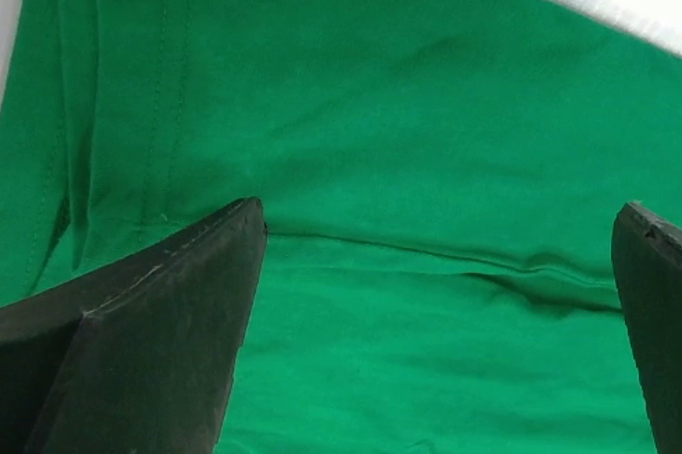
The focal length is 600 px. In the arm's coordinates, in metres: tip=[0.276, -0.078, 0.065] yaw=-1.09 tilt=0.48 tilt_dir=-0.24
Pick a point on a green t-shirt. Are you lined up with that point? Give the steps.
Green t-shirt: pixel (389, 87)
Where the gripper would land: (380, 126)
Error right in the picture ≈ 0.003 m
Error up in the picture ≈ 0.014 m
Picture right, in the arm's axes = (cos(yaw), sin(yaw)) = (cos(-1.09), sin(-1.09)) = (0.462, -0.887)
Picture up, in the arm's axes = (-sin(yaw), cos(yaw)) = (0.887, 0.462)
Move = error right × picture right + error up × picture up = 0.003 × (0.462, -0.887) + 0.014 × (0.887, 0.462) = (0.014, 0.004) m
New position = tip + move = (0.276, -0.078) + (0.014, 0.004) = (0.290, -0.074) m
Length of the move = √(0.014² + 0.004²) = 0.015 m
Lined up (within 0.02 m)? 0.015 < 0.02, so yes
